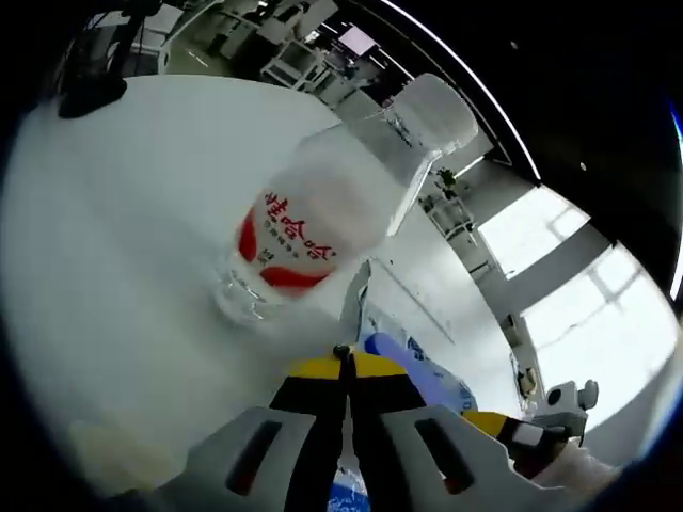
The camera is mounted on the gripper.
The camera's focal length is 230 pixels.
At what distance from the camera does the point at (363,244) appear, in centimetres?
8.5 centimetres
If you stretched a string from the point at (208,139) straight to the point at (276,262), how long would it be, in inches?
8.9 inches
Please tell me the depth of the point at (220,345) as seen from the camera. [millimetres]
121 millimetres
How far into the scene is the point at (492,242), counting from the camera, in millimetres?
3431 millimetres
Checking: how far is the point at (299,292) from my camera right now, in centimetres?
10.3 centimetres
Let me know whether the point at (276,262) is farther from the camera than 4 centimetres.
yes
